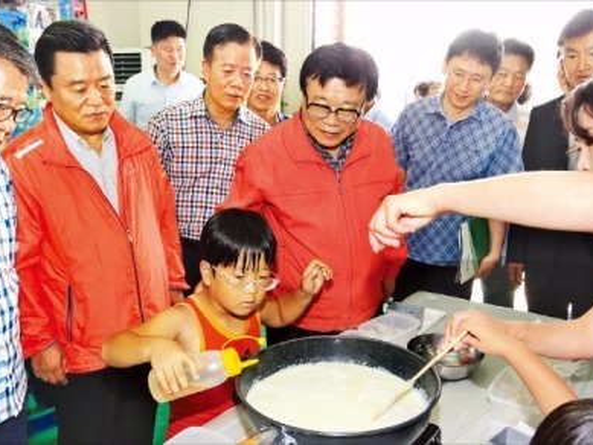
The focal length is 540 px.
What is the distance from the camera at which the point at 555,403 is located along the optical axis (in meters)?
1.00

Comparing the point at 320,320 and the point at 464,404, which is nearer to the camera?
the point at 464,404

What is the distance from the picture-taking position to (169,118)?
8.31 ft

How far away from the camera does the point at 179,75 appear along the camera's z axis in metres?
3.94

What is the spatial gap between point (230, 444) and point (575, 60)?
220 cm

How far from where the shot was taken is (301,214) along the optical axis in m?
1.75

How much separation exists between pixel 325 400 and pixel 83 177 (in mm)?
983

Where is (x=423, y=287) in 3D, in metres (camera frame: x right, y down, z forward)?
(0.59, 0.30, 2.53)

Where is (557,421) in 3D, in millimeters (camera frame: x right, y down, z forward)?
(344, 262, 711)

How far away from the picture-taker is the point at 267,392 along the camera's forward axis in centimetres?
115

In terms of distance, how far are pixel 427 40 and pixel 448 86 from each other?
2.29m

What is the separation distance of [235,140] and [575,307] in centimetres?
173

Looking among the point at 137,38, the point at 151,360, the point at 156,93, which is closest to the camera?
the point at 151,360

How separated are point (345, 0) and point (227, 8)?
3.35 feet

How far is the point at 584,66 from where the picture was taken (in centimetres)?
233

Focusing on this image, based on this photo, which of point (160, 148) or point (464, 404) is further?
point (160, 148)

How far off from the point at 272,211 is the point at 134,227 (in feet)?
1.44

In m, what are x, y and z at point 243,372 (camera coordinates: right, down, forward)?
(-0.10, 0.29, 1.06)

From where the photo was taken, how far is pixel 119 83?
4689 millimetres

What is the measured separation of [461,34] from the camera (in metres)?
2.36

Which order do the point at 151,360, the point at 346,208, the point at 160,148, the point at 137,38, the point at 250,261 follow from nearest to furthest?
the point at 151,360 → the point at 250,261 → the point at 346,208 → the point at 160,148 → the point at 137,38

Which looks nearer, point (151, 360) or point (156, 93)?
point (151, 360)

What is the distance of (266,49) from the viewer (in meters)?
3.19
